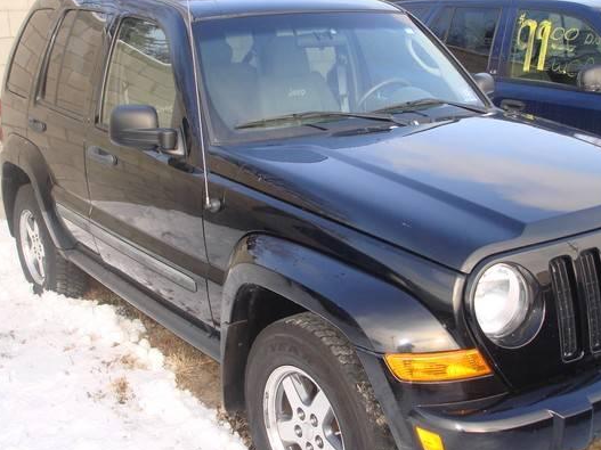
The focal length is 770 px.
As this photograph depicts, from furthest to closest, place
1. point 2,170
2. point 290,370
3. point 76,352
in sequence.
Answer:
point 2,170
point 76,352
point 290,370

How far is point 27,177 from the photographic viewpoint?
17.3 feet

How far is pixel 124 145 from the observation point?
3.44m

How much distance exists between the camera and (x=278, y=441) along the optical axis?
303 centimetres

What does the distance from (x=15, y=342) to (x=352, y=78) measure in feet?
8.59

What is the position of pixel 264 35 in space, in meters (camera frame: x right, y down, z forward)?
(-0.17, -0.90, 3.69)

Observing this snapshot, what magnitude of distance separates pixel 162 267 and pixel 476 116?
1.68 meters

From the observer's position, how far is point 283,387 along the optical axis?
2.94m

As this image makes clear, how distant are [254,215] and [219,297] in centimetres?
51

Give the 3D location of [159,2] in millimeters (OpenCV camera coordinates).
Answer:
(-703, -1106, 3840)

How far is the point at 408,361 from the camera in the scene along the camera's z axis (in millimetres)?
2346

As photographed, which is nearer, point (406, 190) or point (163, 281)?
point (406, 190)

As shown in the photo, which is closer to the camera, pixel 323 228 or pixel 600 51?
pixel 323 228

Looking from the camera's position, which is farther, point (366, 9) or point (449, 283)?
point (366, 9)

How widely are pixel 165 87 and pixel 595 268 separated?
2075 millimetres

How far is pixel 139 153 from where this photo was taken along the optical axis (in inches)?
146

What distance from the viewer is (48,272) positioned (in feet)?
17.3

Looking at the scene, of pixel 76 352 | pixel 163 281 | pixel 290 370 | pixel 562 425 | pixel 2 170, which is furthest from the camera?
pixel 2 170

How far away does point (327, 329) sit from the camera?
265 cm

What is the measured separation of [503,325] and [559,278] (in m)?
0.24

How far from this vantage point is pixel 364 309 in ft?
7.91

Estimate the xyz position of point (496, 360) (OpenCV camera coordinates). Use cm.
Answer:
(60, 41, 236)

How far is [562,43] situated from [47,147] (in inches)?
154
